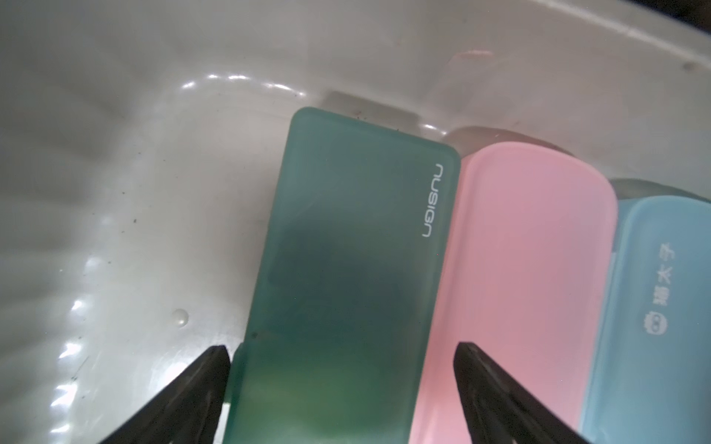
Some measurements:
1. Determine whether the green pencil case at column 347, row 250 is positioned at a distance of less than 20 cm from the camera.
Yes
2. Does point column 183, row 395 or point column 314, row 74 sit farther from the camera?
Point column 314, row 74
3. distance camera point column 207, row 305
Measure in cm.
11.0 cm
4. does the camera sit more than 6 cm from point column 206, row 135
Yes
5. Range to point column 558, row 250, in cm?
11.9 cm
